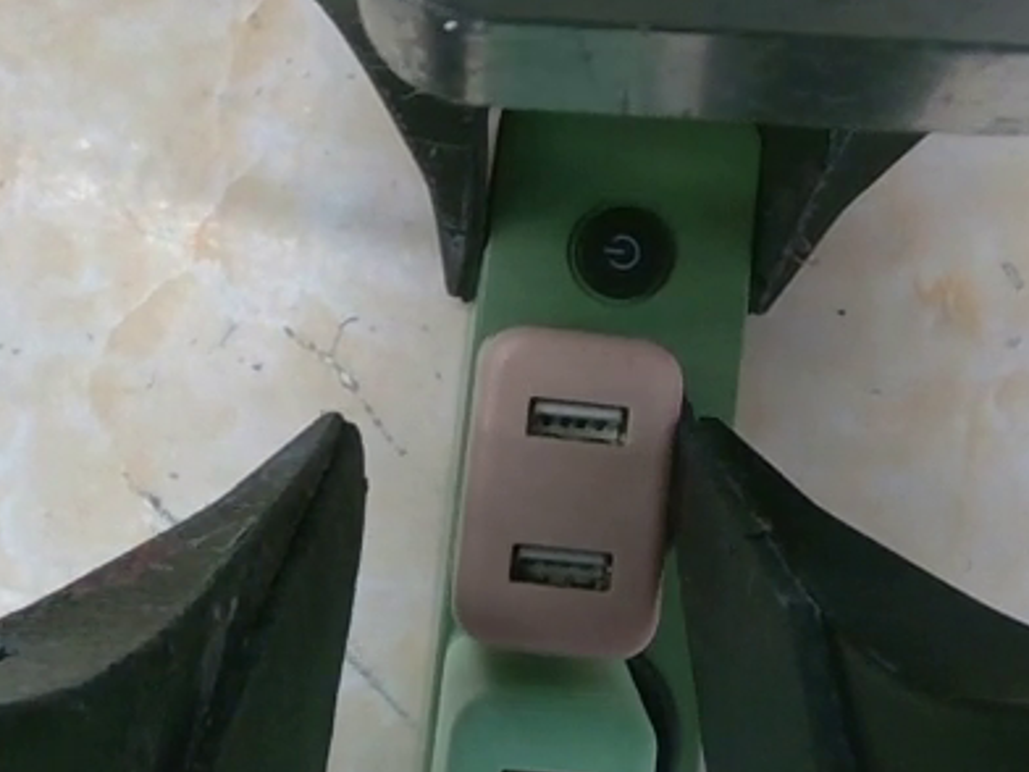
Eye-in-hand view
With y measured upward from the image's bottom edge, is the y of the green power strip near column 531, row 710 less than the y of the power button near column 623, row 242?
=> yes
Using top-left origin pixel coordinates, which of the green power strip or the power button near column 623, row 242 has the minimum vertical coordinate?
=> the power button
